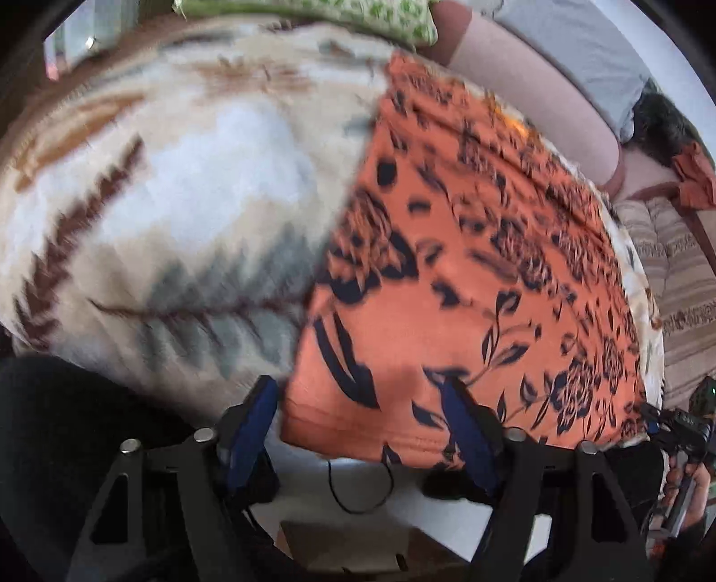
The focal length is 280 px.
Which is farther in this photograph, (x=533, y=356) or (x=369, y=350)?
(x=533, y=356)

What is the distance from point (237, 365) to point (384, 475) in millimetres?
557

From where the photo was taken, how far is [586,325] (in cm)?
20.1

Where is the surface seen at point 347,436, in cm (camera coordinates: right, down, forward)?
(-0.5, 6.7, 11.6)

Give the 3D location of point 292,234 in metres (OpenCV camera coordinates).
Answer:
(-0.032, -0.028, 0.132)

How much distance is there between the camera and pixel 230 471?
59 mm

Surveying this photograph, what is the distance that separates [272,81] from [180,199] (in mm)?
158

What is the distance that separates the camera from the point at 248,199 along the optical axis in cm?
12.7

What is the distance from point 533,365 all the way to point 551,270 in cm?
9.8

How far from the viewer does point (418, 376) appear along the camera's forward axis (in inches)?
5.19

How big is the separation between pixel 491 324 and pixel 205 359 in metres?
0.16

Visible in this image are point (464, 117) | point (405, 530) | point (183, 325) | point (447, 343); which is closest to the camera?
point (183, 325)

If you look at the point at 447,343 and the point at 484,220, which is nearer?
the point at 447,343

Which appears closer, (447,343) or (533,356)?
(447,343)

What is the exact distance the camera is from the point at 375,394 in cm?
12.3

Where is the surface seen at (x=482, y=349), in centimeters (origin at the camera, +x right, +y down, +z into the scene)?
(7.3, 3.3, 14.8)

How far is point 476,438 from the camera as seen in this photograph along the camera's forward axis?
0.07 m

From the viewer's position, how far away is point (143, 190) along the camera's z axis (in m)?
0.11

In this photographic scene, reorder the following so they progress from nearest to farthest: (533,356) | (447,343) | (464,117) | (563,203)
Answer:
(447,343)
(533,356)
(464,117)
(563,203)

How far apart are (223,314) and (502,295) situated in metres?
0.17

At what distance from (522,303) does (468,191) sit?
9.6 centimetres

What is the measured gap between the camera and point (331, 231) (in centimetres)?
14.1

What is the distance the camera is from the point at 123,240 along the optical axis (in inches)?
4.07
